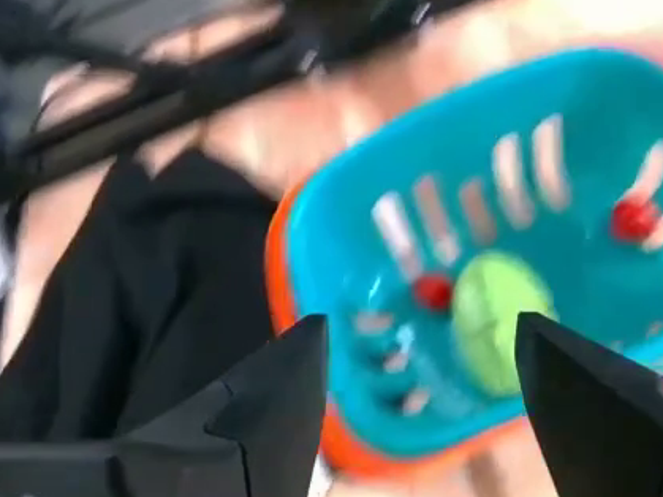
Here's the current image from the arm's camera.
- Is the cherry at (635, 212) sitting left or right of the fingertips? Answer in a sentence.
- In the photo, the cherry at (635, 212) is found to the right of the gripper.
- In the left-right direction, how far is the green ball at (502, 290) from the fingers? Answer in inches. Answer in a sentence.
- The sideways correction needed to align the end effector with the green ball at (502, 290) is 2.1 in right.
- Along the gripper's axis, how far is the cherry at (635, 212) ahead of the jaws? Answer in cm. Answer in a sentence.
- For the fingertips to be even with the cherry at (635, 212), the arm must advance 19.1 cm.
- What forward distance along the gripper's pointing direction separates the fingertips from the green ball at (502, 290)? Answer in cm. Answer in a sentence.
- For the fingertips to be even with the green ball at (502, 290), the arm must advance 15.1 cm.
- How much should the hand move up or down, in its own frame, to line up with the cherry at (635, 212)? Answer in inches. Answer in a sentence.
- The gripper's vertical error to the cherry at (635, 212), expressed in its own frame, is 1.2 in down.
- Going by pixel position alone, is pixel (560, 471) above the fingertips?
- No.
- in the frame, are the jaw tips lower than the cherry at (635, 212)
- Yes.
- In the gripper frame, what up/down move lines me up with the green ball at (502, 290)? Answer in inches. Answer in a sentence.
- The TCP, moving up or down in gripper coordinates to center on the green ball at (502, 290), needs to go 2.4 in down.
